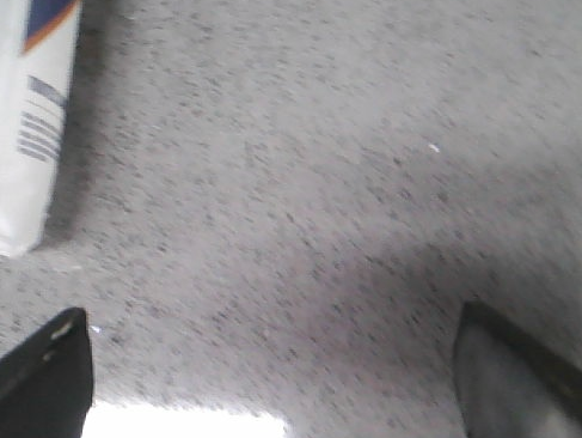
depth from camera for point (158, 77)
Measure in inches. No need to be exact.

12 in

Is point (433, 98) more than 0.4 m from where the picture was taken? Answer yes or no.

no

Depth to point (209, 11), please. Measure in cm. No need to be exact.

31 cm

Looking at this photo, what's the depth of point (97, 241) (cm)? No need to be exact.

29 cm

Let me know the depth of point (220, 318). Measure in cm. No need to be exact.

28 cm

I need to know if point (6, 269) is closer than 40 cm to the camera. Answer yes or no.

yes

